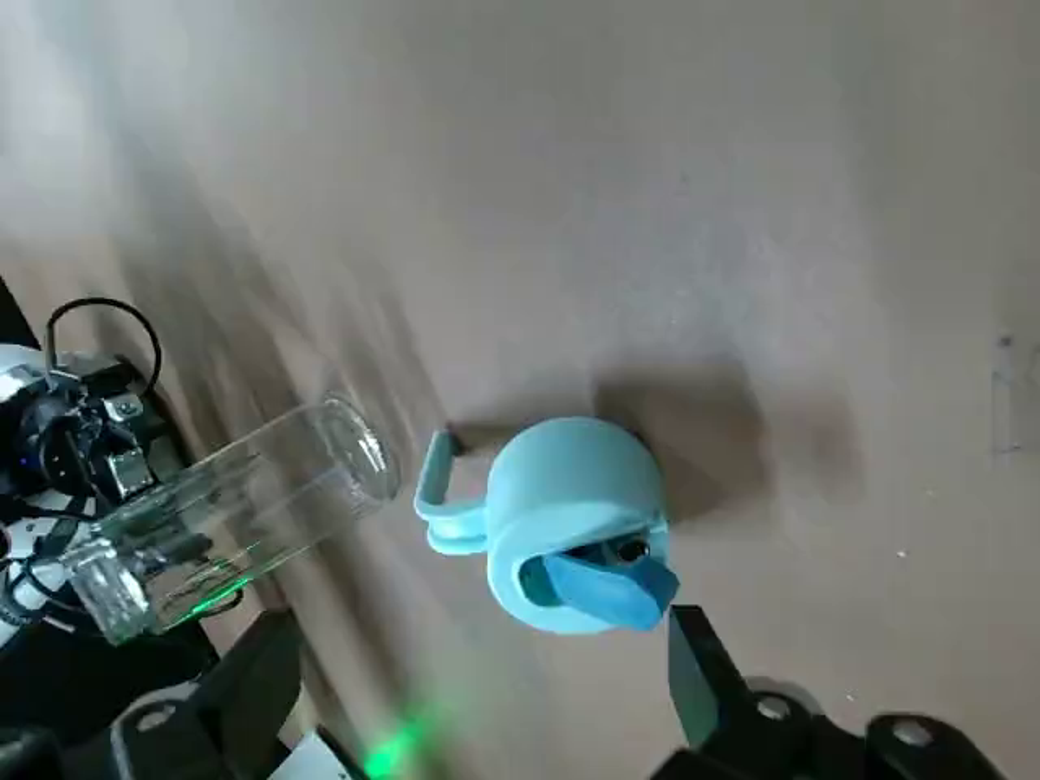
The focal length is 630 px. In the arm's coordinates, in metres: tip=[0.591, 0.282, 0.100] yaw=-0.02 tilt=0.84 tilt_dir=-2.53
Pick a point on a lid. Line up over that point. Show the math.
Lid: at (572, 525)
Where the gripper would land: (614, 501)
Offset right in the picture ≈ -0.008 m
Offset up in the picture ≈ -0.008 m
Picture right, in the arm's axes = (cos(yaw), sin(yaw)) = (cos(-0.02), sin(-0.02)) = (1.000, -0.020)
Picture up, in the arm's axes = (-sin(yaw), cos(yaw)) = (0.020, 1.000)
Move = offset right × picture right + offset up × picture up = -0.008 × (1.000, -0.020) + (-0.008) × (0.020, 1.000) = (-0.008, -0.008) m
New position = tip + move = (0.591, 0.282) + (-0.008, -0.008) = (0.583, 0.274) m
Length of the move = √((-0.008)² + (-0.008)²) = 0.011 m
Lined up before the move (within 0.02 m)? 0.011 < 0.02, so yes
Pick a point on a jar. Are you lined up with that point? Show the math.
Jar: at (244, 504)
Where the gripper would land: (614, 501)
Offset right in the picture ≈ -0.198 m
Offset up in the picture ≈ -0.096 m
Picture right, in the arm's axes = (cos(yaw), sin(yaw)) = (cos(-0.02), sin(-0.02)) = (1.000, -0.020)
Picture up, in the arm's axes = (-sin(yaw), cos(yaw)) = (0.020, 1.000)
Move = offset right × picture right + offset up × picture up = -0.198 × (1.000, -0.020) + (-0.096) × (0.020, 1.000) = (-0.200, -0.092) m
New position = tip + move = (0.591, 0.282) + (-0.200, -0.092) = (0.391, 0.190) m
Length of the move = √((-0.200)² + (-0.092)²) = 0.220 m
Lined up (within 0.02 m)? 0.220 ≥ 0.02, so no
